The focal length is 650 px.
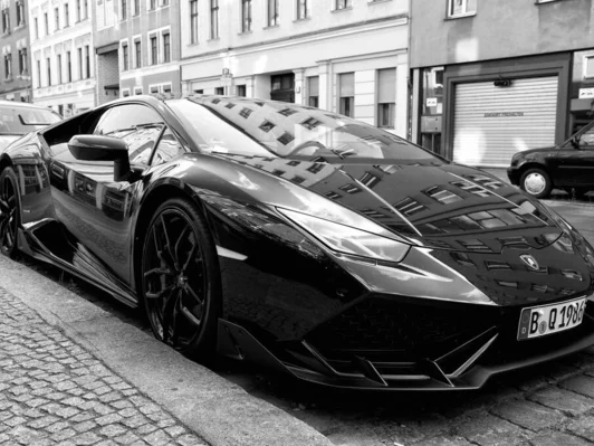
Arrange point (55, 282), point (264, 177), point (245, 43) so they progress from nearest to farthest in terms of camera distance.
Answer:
point (264, 177), point (55, 282), point (245, 43)

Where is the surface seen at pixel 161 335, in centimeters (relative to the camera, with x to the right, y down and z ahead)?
(-63, 52, 301)

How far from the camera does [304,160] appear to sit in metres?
2.97

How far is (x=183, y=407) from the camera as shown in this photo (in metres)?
2.26

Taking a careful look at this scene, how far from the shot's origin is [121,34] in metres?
36.6

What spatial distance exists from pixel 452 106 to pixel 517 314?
1824 cm

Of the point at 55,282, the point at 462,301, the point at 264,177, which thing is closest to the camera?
the point at 462,301

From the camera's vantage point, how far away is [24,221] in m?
4.79

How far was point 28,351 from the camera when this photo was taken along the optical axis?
291cm

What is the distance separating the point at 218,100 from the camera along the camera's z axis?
3.59 m

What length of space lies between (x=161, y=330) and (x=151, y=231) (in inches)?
18.0

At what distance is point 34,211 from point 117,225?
1545mm

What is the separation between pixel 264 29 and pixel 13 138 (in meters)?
19.4

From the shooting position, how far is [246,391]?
8.12 ft

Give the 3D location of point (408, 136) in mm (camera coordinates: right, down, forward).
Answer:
(3524, -2727, 20578)

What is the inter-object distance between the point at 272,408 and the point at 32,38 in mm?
53591

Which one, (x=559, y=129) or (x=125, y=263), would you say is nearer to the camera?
(x=125, y=263)

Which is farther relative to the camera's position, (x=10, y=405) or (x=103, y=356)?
(x=103, y=356)

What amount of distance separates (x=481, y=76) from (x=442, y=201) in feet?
55.9

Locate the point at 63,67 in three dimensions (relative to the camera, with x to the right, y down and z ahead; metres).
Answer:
(-16.01, -10.63, 44.87)

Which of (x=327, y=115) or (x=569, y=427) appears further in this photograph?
(x=327, y=115)

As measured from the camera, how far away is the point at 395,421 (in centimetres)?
229

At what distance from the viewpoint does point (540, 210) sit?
298 centimetres
